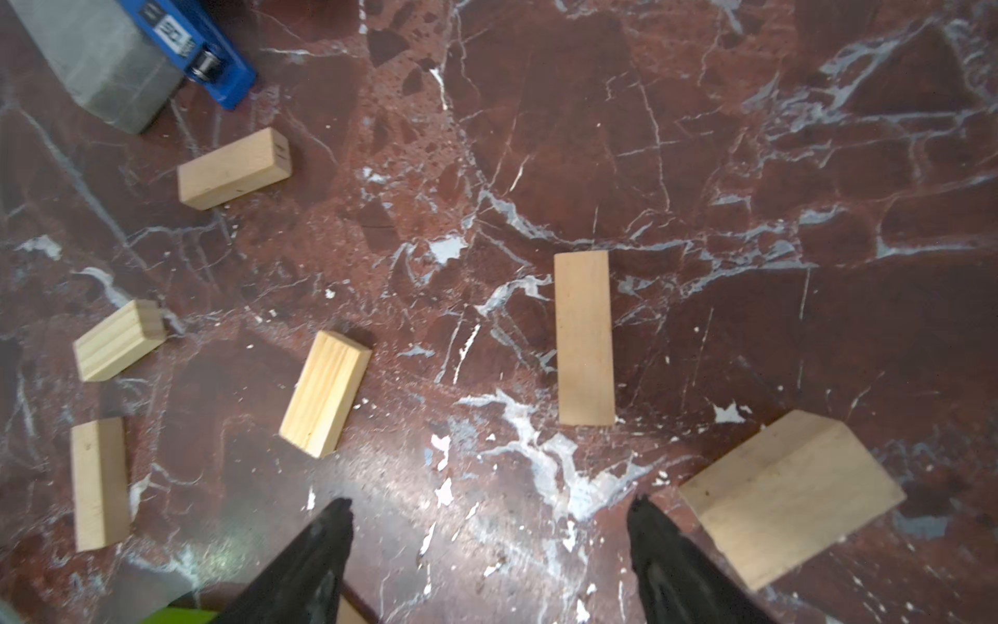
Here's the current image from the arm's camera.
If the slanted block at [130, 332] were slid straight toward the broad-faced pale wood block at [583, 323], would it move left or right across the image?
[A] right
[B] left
[A] right
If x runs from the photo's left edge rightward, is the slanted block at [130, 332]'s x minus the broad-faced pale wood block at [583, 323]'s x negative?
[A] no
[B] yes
[B] yes
